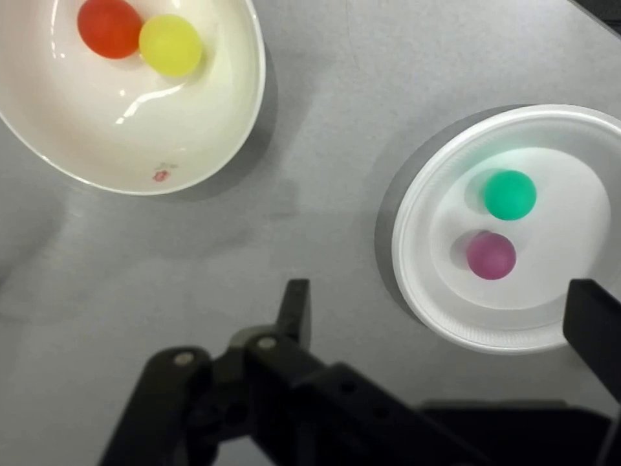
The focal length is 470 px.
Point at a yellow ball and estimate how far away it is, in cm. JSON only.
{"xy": [168, 39], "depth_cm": 30.4}
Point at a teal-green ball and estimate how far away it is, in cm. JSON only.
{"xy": [510, 195], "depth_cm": 35.6}
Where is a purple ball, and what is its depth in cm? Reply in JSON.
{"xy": [490, 251], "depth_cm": 37.7}
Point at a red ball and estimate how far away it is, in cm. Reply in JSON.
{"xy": [110, 23], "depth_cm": 30.0}
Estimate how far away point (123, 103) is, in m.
0.349
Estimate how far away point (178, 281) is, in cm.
43.3
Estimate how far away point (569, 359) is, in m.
0.468
